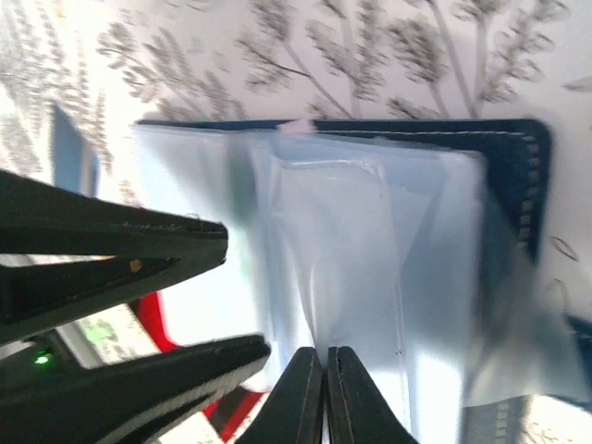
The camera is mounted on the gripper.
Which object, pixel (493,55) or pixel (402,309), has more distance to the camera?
That would be pixel (402,309).
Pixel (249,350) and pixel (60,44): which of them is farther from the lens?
Pixel (60,44), by depth.
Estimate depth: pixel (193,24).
The depth is 135mm.
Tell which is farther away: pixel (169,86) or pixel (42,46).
Pixel (42,46) is further.
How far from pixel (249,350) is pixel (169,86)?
Roughly 109mm.
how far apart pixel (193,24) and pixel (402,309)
approx 113mm
